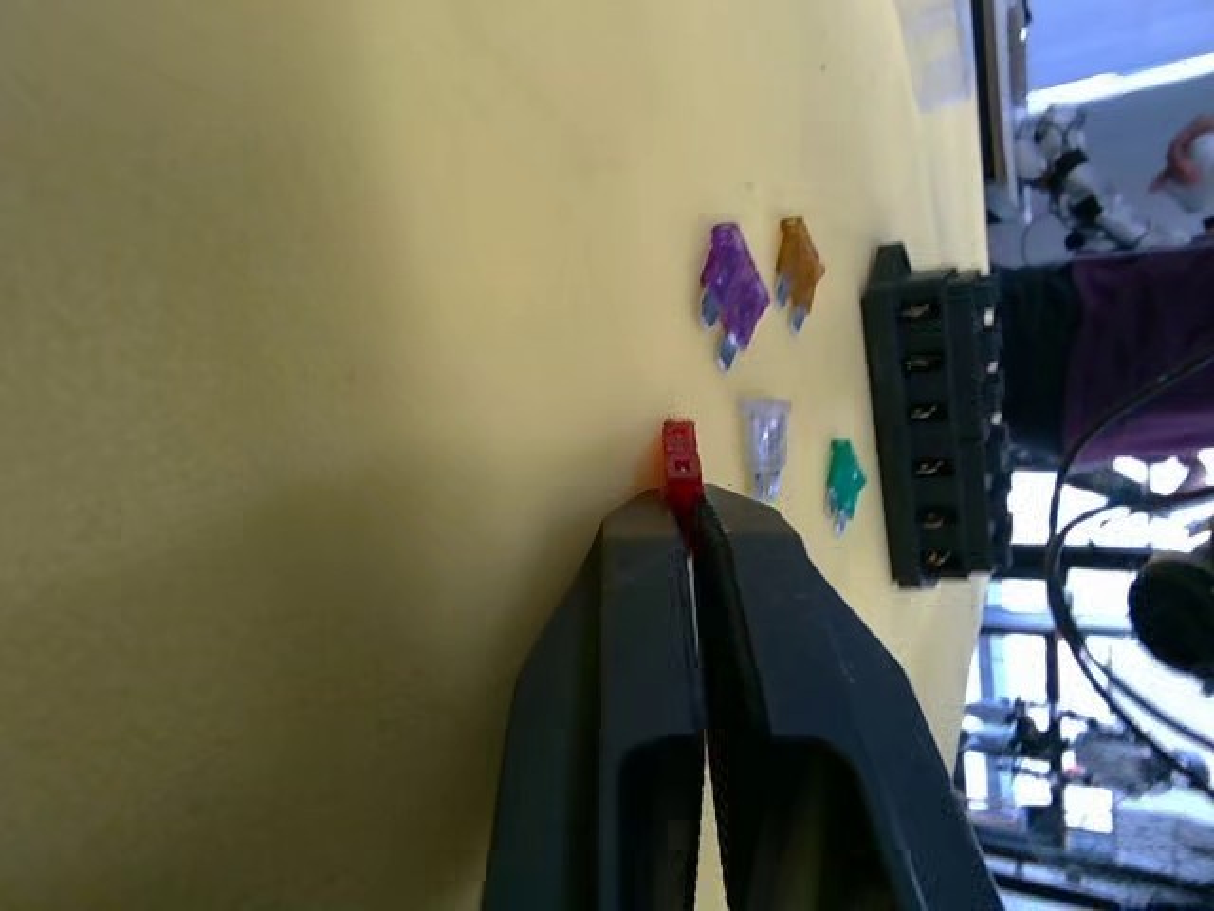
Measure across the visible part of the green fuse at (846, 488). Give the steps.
Actual span ≈ 2.1 cm
Endpoints: (846, 441), (846, 524)
Apparent span = 524 - 441 = 83 px
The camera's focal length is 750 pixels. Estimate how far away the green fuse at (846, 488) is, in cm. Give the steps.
Depth = focal length × actual span / apparent span = 750 × 2.1 / 83 = 19.0 cm
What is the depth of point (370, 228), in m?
0.068
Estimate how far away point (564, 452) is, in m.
0.090
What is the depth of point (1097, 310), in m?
0.956
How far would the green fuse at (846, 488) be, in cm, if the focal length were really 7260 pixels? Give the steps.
Depth = focal length × actual span / apparent span = 7260 × 2.1 / 83 = 183.7 cm
